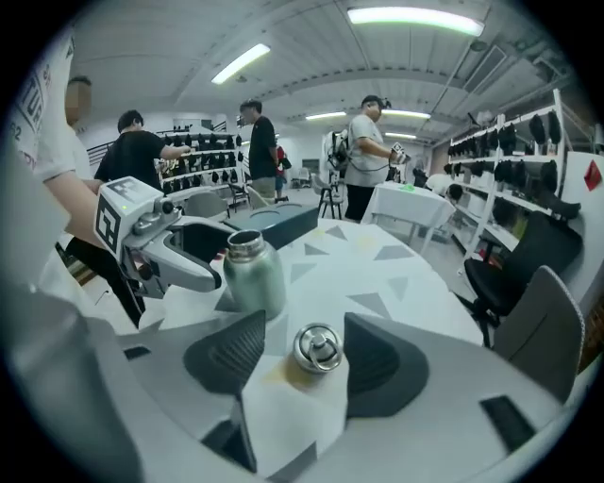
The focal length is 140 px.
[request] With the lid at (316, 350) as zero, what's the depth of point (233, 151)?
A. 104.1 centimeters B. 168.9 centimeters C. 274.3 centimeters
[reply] C.
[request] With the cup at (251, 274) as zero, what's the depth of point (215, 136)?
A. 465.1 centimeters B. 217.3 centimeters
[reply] B.
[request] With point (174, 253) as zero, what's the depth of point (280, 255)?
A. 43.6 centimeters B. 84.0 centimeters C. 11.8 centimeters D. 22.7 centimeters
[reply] D.
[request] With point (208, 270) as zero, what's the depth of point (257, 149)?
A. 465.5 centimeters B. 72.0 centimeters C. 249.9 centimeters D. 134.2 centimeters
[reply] D.
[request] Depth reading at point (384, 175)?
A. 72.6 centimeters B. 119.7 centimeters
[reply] B.
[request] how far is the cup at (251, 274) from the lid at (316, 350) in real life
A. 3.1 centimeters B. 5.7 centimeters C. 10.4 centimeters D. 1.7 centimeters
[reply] C.
